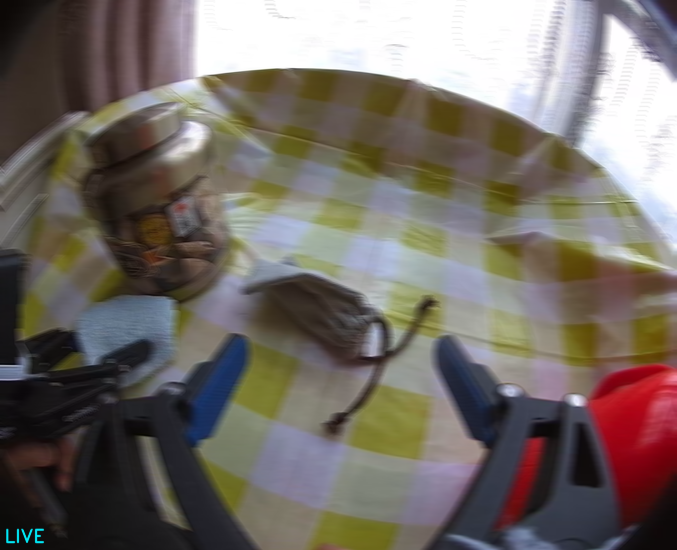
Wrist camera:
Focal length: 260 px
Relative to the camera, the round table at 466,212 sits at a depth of 34.1 centimeters.
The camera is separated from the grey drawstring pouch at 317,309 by 20.1 centimeters.
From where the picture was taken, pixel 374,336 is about 21.7 centimeters away.
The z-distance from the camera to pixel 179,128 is 15.9 centimeters.
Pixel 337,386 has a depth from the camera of 18.7 centimeters.
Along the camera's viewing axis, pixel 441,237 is 31.8 centimeters out.
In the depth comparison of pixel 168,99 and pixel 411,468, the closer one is pixel 411,468.
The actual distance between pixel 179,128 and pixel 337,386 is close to 24.3 centimeters.
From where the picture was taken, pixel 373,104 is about 35.4 centimeters away.
